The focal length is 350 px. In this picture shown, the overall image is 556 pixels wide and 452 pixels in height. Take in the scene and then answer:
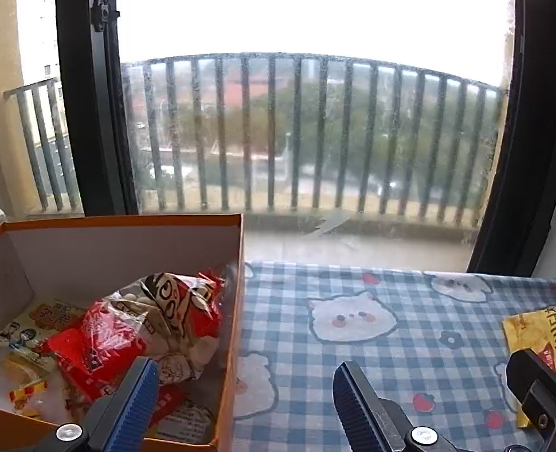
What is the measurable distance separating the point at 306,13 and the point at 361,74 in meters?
0.136

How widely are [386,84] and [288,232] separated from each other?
0.342m

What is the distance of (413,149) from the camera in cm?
60.9

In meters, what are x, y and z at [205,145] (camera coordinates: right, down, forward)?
(-0.129, -0.147, 0.622)

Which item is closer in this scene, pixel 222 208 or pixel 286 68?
pixel 286 68

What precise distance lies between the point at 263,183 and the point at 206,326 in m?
0.473

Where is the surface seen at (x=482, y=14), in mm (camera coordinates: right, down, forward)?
(370, -390, 471)

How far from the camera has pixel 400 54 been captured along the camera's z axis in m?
0.528

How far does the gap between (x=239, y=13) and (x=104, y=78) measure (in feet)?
0.817

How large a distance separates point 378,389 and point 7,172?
251.2cm

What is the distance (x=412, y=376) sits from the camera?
1.006 feet

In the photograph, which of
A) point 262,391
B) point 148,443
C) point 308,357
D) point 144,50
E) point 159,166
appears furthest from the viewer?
point 159,166

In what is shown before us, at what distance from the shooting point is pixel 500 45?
493 mm

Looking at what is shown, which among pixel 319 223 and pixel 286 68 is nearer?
pixel 286 68

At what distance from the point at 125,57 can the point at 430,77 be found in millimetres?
530

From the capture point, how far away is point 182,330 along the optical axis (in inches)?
8.69

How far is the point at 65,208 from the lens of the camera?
2218 mm

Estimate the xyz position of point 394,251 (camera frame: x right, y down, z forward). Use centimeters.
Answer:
(24.4, 4.8, 70.9)

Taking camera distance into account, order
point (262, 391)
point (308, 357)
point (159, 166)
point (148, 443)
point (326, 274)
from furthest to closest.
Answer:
point (159, 166) → point (326, 274) → point (308, 357) → point (262, 391) → point (148, 443)

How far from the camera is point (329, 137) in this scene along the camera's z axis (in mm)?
609

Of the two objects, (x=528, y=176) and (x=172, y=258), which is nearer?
(x=172, y=258)

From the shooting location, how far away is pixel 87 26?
0.437 metres

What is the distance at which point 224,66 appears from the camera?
1.819 feet
